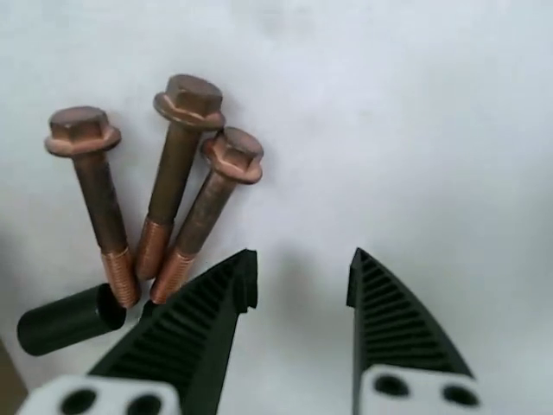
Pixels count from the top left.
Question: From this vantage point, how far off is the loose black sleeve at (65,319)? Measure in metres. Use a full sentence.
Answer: From where the picture was taken, the loose black sleeve at (65,319) is about 0.145 metres away.

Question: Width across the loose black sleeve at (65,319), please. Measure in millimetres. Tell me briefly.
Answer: The loose black sleeve at (65,319) measures 17 millimetres across.

